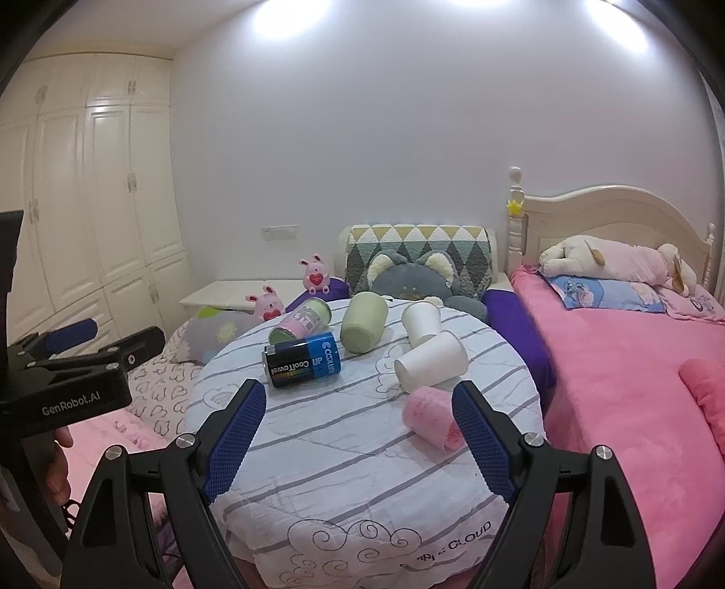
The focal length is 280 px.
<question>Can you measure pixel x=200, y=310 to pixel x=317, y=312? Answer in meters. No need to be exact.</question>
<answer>1.22 m</answer>
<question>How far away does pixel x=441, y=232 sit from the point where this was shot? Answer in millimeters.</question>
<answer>1192 mm</answer>
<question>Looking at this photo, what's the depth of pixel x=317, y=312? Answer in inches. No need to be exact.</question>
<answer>20 in</answer>
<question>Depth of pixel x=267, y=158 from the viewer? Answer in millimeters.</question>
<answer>1356 mm</answer>
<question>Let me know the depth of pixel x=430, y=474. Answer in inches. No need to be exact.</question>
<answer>10 in</answer>
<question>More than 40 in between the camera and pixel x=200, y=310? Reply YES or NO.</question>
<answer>YES</answer>
